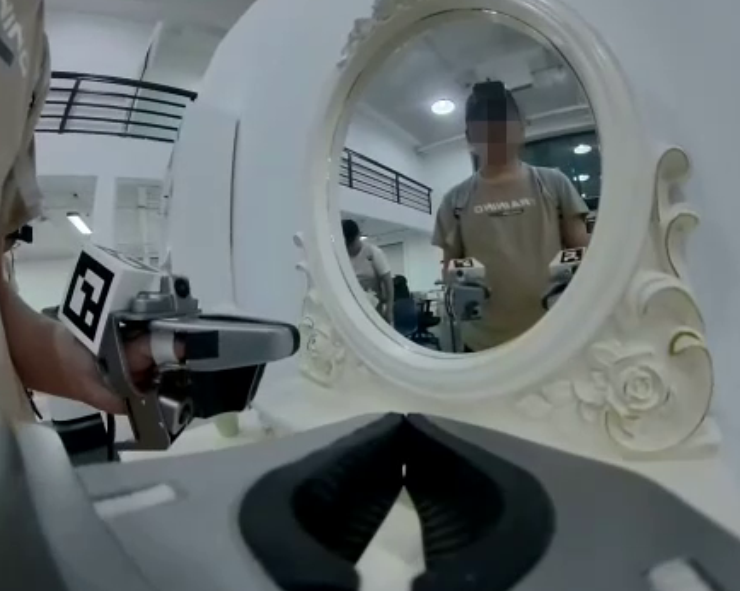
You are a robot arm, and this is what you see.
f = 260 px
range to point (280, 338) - 18.5 centimeters
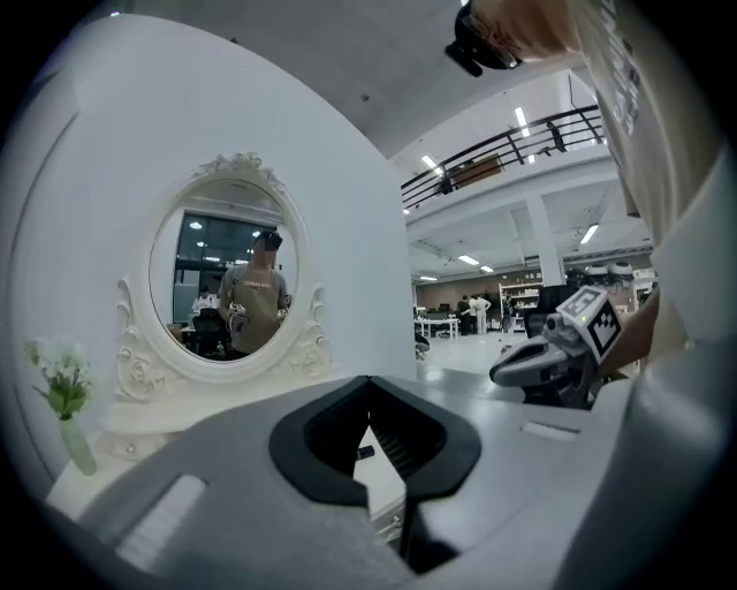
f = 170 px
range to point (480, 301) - 527.3 centimeters
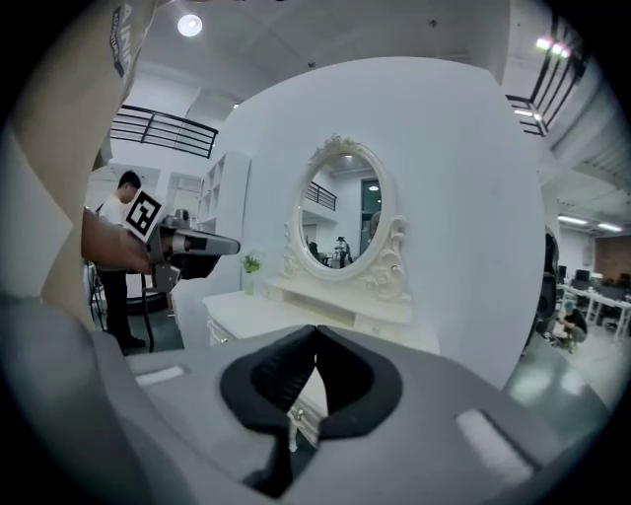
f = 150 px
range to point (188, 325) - 93.6 centimeters
